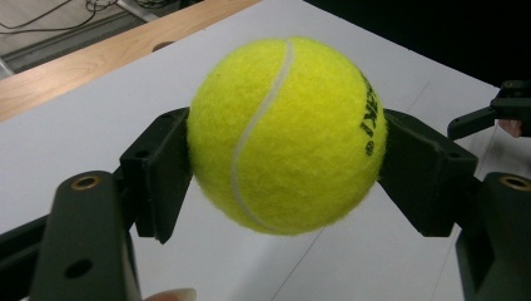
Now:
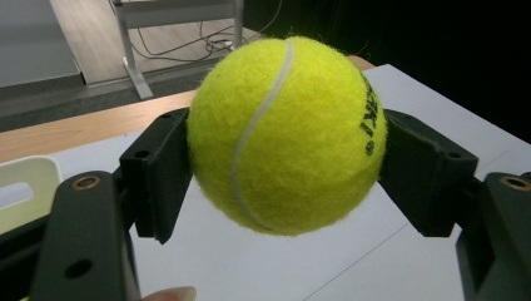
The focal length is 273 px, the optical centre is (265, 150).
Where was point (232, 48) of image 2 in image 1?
[122, 4]
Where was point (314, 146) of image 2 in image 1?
moved
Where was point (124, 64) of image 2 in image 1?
out of view
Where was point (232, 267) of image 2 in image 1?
out of view
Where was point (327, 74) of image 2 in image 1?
moved
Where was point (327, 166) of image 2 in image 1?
moved
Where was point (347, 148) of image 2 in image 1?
moved
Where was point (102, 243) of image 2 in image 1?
on the gripper
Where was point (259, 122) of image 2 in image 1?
moved
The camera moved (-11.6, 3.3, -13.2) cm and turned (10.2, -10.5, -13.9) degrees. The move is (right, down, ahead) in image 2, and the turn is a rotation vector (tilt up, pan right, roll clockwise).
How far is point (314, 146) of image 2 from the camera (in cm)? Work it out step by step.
Same point in image 1: it moved, so can't triangulate
Depth ≈ 7.8 cm
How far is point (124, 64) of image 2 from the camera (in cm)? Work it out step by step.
Same point in image 1: out of view, so can't triangulate
Depth ≈ 180.7 cm
